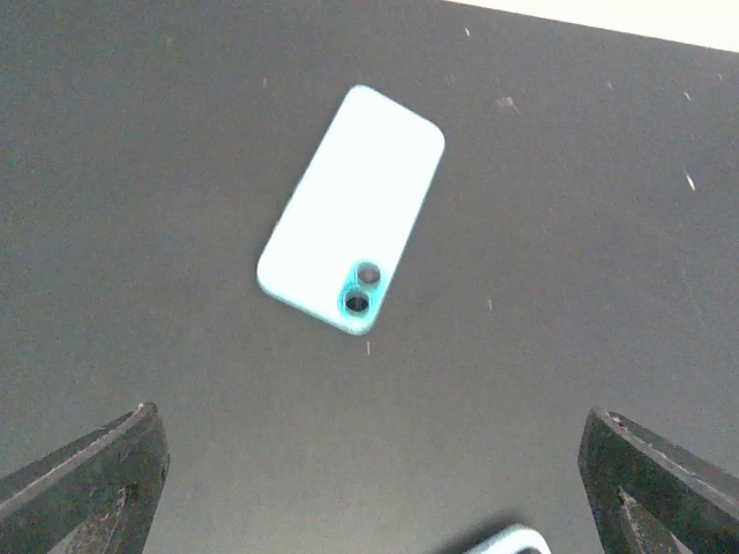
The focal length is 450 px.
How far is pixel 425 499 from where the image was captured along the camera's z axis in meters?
0.245

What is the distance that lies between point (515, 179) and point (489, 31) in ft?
0.405

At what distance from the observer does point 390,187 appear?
0.917ft

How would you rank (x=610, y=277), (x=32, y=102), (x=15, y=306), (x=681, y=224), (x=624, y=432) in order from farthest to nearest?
(x=681, y=224) > (x=610, y=277) > (x=32, y=102) > (x=15, y=306) > (x=624, y=432)

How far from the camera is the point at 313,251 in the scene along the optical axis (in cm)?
25.6

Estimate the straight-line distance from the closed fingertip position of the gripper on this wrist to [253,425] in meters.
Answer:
0.152

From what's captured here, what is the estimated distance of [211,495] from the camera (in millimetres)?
217

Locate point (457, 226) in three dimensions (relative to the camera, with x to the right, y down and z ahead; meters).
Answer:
(0.056, -0.035, 0.294)

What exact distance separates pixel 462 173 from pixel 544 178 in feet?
0.218

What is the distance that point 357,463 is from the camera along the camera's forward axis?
24.0 cm

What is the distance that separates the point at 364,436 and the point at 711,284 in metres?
0.301

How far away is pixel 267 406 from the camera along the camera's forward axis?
234mm

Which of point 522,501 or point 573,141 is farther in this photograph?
point 573,141

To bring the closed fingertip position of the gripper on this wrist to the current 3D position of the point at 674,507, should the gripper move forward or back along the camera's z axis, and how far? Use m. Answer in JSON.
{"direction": "back", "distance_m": 0.029}

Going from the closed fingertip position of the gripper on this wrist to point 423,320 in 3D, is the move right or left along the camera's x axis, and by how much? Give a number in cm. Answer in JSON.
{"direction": "right", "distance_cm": 3.0}

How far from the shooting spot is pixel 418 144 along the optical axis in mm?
293

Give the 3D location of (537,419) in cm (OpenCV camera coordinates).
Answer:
(10.2, 8.5, 27.7)

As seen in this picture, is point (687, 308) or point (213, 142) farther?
point (687, 308)

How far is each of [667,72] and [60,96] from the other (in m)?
0.467

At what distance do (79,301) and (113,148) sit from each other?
0.085 m

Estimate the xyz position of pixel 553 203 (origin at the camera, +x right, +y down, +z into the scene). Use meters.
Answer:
(0.130, -0.055, 0.322)

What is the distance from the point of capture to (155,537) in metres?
0.206

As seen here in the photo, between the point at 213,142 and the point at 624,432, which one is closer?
the point at 624,432

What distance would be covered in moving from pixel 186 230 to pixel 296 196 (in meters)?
0.063

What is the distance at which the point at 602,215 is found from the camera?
13.13 inches

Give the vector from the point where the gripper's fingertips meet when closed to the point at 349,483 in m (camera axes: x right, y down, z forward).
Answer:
(-0.012, 0.073, 0.141)

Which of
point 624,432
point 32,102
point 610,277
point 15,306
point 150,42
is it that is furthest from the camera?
point 610,277
